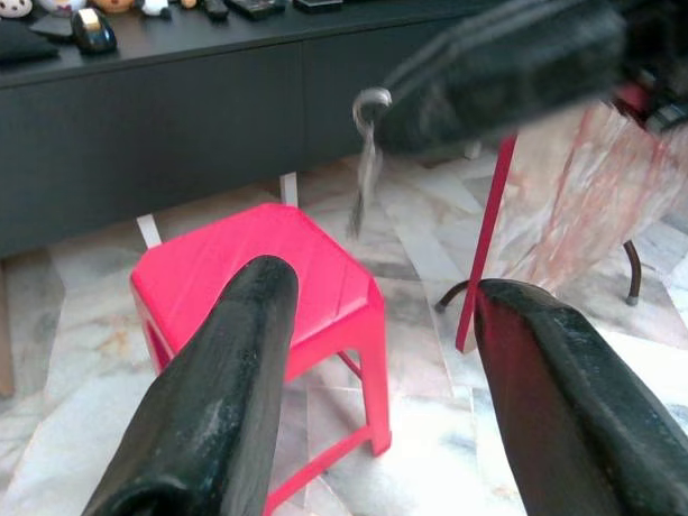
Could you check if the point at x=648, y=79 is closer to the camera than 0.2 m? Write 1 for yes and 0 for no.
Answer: 1
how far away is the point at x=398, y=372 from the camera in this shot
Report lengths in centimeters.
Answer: 101.0
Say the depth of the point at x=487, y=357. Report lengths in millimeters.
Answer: 98
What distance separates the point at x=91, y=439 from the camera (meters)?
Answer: 0.894
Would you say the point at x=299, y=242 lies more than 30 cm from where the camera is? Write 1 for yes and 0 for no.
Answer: 1
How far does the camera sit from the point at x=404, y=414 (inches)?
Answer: 36.9
